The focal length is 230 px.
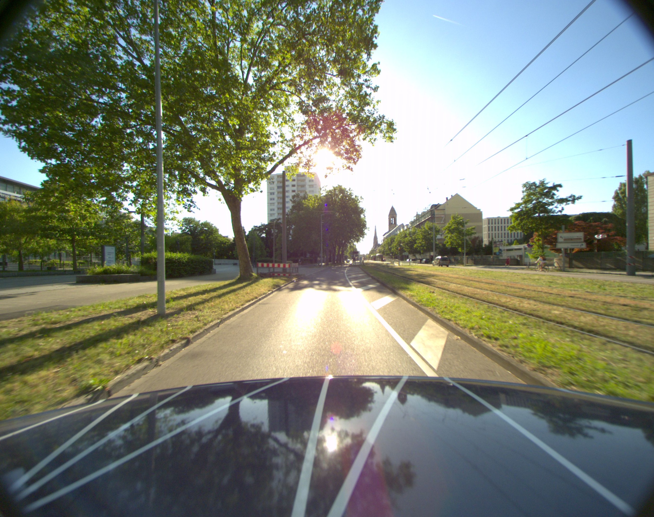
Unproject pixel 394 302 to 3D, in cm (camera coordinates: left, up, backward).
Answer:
(-236, -147, -822)

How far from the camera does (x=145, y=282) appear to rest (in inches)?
537

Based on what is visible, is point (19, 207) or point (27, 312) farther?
point (19, 207)

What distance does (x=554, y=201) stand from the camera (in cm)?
2466

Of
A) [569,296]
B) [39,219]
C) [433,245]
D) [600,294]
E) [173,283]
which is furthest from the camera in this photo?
[433,245]

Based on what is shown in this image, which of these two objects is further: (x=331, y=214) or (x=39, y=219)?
(x=331, y=214)

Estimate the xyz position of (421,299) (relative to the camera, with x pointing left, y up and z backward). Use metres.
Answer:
(-3.16, -1.30, -7.79)

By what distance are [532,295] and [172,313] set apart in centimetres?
1173

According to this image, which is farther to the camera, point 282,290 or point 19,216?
point 19,216

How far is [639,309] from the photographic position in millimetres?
5905

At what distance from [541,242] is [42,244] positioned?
48.2 meters

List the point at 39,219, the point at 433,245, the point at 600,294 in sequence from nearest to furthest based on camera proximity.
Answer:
1. the point at 600,294
2. the point at 39,219
3. the point at 433,245

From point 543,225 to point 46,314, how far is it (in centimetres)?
3721

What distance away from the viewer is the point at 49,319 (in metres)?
5.56

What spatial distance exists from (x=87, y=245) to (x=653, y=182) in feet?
365

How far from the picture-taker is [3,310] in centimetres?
644

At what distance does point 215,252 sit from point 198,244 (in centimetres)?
559

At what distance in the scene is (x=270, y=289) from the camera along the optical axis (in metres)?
11.0

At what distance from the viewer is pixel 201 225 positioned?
75.1 metres

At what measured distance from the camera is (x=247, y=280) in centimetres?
1265

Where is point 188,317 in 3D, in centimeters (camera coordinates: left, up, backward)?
(373, -149, -610)

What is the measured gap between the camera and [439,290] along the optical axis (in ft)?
32.8

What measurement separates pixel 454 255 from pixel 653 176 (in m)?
48.5
